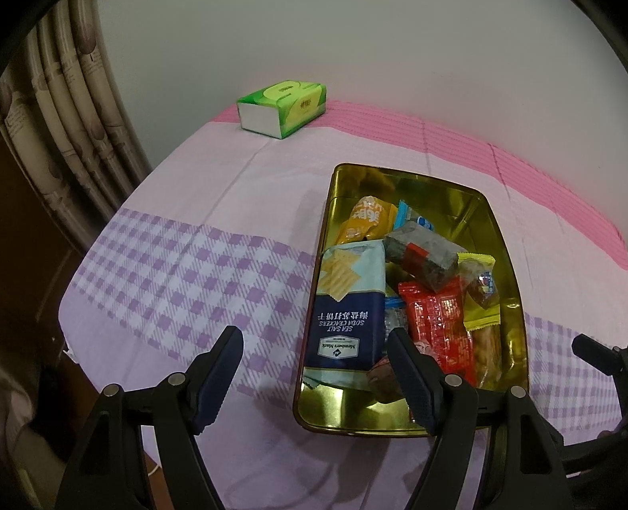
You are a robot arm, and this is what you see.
**Question:** For my depth test, please say which of the surface at 321,74 and the surface at 187,342 is the farther object. Reply in plain English.
**Answer:** the surface at 321,74

**Question:** Of the surface at 455,203 and the surface at 122,328, which one is farther from the camera? Reply in plain English.
**Answer:** The surface at 455,203, I'd say.

**Question:** The surface at 321,212 vs the surface at 370,345, which is nearer the lens? Reply in plain English.
**Answer:** Should be the surface at 370,345.

**Question:** Guess how far the surface at 130,205 is from the lens. Reply in plain English.
**Answer:** The camera is 11.1 inches from the surface at 130,205.

